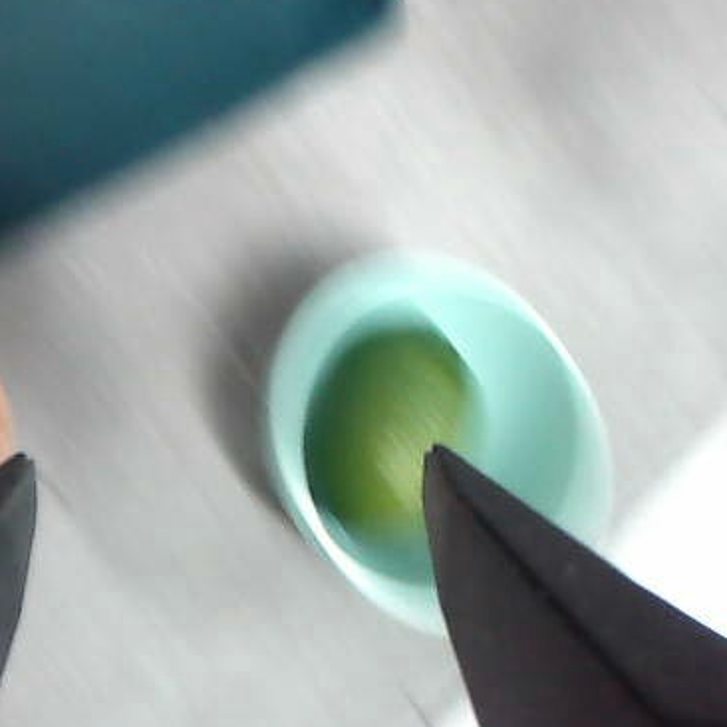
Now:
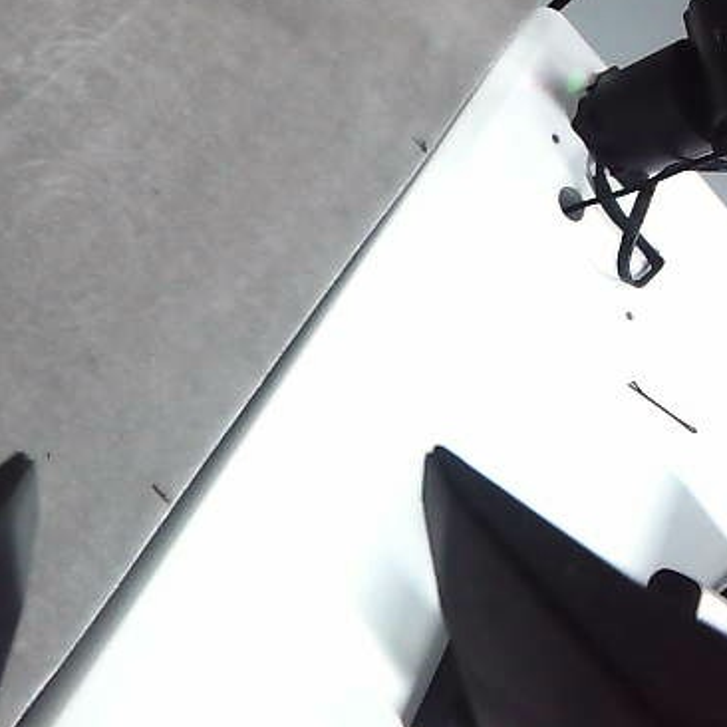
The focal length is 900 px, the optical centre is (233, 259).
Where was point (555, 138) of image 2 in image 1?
out of view
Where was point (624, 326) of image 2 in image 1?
out of view
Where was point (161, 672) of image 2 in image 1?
out of view
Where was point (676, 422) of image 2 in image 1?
out of view
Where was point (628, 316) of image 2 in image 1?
out of view
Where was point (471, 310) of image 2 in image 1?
out of view
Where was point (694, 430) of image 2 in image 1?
out of view
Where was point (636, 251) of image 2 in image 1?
out of view
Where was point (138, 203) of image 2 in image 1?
hidden
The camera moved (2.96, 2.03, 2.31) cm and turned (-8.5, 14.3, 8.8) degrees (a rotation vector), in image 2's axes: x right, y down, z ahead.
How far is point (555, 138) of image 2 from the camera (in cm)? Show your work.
In image 1: out of view, so can't triangulate
Depth ≈ 49.5 cm
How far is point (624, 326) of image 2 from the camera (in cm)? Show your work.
In image 1: out of view, so can't triangulate
Depth ≈ 48.6 cm
